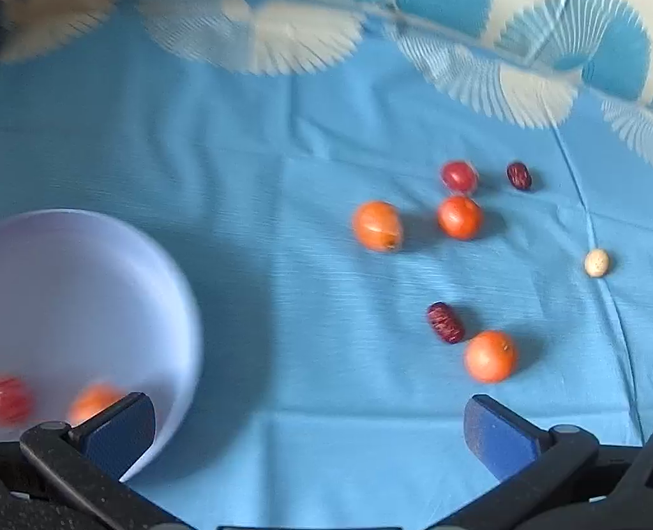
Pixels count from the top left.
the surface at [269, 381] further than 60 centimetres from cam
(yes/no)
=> No
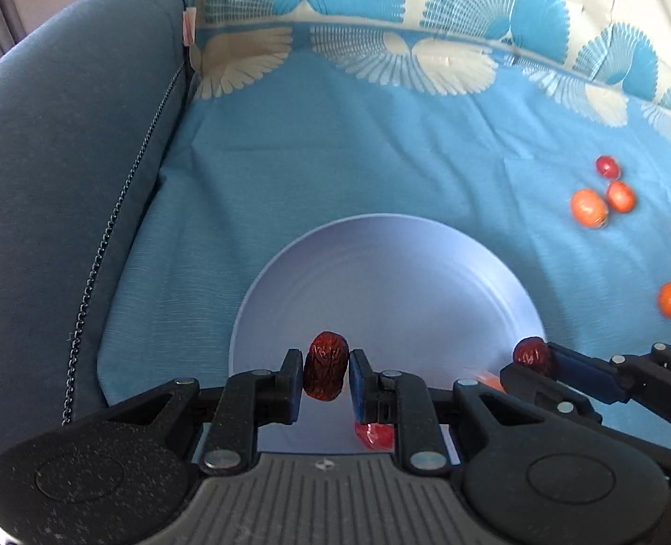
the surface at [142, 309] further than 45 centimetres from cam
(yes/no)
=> No
